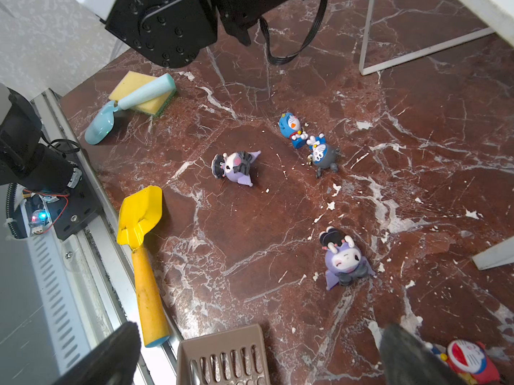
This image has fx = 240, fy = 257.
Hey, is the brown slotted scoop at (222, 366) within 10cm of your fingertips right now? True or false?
false
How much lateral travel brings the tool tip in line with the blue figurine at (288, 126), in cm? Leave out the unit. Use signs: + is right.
4.7
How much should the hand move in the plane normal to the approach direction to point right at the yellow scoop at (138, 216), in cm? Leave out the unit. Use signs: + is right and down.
[-15.2, 8.2]
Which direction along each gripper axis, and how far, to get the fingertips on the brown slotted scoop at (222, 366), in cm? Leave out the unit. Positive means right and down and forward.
[-3.2, 16.6, 8.4]
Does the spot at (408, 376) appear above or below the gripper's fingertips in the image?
below
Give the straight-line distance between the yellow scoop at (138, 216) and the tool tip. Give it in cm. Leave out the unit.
27.5
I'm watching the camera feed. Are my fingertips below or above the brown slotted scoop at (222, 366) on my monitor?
above
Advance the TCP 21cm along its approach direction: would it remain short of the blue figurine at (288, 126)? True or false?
true
